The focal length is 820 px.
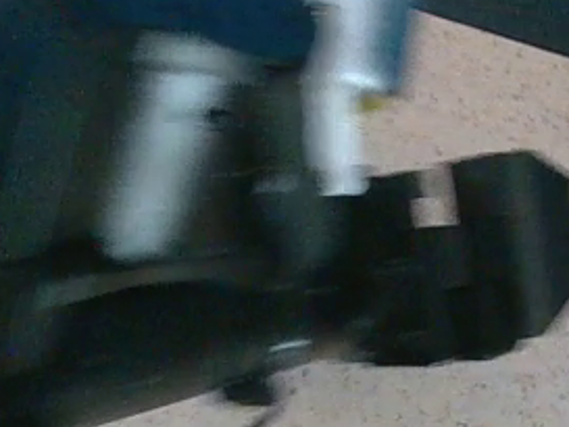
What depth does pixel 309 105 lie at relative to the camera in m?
0.178

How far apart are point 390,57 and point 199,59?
0.429 ft

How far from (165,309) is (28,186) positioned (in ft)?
0.203

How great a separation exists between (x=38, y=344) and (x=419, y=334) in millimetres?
120

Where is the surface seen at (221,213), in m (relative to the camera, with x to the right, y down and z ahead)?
(-0.013, 0.000, 0.181)

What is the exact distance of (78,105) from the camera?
14.6 centimetres

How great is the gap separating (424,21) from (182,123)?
1.385 feet

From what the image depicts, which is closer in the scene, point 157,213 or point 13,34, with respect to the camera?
point 13,34

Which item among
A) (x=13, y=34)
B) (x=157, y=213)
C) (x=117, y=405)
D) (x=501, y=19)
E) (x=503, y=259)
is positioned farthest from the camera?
(x=501, y=19)

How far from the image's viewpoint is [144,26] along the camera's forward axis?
149 millimetres

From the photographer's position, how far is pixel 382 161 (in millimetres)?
494

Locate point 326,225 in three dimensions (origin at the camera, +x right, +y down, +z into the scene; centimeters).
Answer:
(1.3, 0.4, 24.2)

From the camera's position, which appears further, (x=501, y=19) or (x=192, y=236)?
(x=501, y=19)

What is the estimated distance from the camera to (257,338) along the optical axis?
224 mm

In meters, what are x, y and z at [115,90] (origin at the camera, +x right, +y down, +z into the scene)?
(-0.029, -0.021, 0.150)

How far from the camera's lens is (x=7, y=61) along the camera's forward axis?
150 mm

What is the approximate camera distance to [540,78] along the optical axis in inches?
20.50

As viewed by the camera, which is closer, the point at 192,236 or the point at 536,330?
the point at 192,236

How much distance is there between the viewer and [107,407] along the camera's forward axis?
0.644 feet

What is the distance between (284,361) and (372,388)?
0.192 meters

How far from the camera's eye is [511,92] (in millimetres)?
516

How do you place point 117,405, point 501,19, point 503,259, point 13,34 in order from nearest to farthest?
point 13,34 → point 117,405 → point 503,259 → point 501,19

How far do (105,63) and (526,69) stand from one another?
1.408 ft
